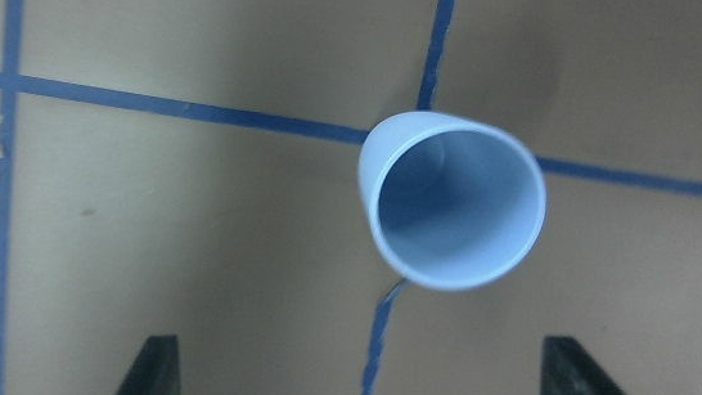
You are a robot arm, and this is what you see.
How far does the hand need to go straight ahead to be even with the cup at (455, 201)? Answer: 21.4 centimetres.
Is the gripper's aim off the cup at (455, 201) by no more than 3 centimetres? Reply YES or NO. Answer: NO.
